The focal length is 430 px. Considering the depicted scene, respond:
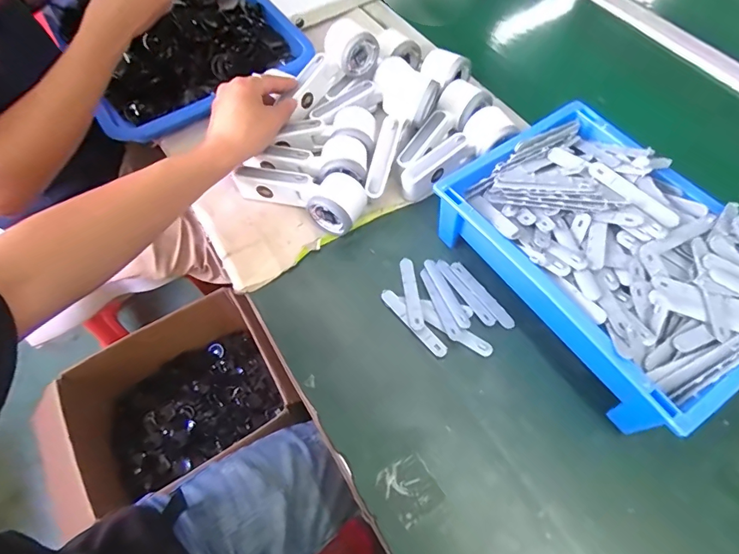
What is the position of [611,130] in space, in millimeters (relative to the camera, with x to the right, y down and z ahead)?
(267, -163, 480)

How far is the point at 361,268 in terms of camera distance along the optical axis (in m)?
0.512

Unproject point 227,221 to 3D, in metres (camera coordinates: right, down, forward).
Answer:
(-0.175, -0.069, 0.534)

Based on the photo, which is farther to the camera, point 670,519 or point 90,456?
point 90,456

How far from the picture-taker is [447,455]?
16.01 inches

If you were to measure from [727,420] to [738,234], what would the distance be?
0.177 metres

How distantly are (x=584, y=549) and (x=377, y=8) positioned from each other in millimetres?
810

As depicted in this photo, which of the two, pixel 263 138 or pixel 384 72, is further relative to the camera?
pixel 384 72

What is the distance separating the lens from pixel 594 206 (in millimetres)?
420

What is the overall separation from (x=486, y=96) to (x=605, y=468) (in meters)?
0.451

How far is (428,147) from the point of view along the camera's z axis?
55.3 cm

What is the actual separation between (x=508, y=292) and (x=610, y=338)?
0.440 feet

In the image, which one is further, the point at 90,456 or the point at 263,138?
the point at 90,456

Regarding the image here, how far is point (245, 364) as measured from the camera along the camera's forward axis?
3.411 feet

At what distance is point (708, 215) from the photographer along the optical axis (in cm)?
41.2

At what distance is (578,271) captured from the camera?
0.398 m

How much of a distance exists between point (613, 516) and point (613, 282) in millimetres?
205

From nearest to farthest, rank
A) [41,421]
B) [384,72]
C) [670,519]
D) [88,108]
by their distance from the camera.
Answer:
[670,519] < [88,108] < [384,72] < [41,421]

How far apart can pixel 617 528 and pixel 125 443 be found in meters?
0.968

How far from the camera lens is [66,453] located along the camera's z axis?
37.67 inches

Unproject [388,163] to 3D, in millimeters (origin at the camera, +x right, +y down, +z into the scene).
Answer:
(23, -136, 518)

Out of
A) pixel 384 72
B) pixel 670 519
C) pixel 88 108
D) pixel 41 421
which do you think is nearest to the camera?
pixel 670 519

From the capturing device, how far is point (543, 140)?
47.6 centimetres
